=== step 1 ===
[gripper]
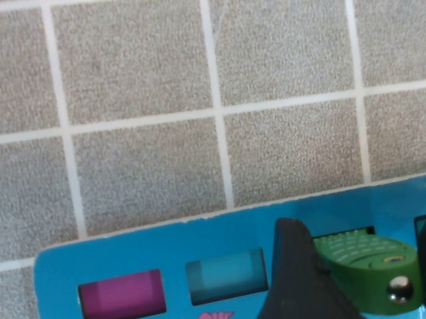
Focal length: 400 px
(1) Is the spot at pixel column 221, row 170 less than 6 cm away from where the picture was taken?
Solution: No
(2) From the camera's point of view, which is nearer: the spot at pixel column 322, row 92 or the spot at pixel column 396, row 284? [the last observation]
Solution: spot at pixel column 396, row 284
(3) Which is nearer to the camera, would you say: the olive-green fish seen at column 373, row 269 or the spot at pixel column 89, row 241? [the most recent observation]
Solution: olive-green fish seen at column 373, row 269
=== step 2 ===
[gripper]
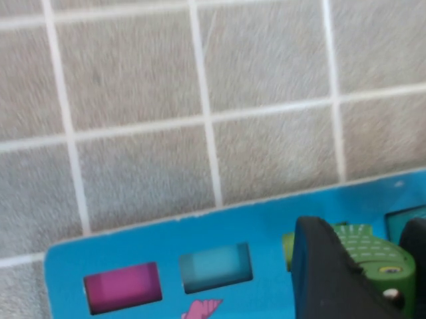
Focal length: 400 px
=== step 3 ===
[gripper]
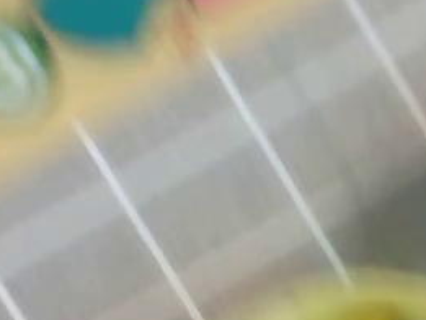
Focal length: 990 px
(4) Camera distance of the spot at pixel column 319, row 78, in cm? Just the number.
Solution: 32.5
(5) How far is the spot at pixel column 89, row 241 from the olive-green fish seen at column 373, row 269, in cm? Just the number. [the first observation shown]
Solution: 8.4
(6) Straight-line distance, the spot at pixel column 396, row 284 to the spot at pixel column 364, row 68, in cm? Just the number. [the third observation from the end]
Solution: 8.2
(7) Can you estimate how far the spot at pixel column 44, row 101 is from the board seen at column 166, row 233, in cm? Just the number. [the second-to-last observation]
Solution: 6.7
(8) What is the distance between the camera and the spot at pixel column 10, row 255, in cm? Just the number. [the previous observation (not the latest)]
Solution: 15.3
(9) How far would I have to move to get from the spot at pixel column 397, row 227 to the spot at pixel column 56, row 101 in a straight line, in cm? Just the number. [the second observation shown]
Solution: 13.6
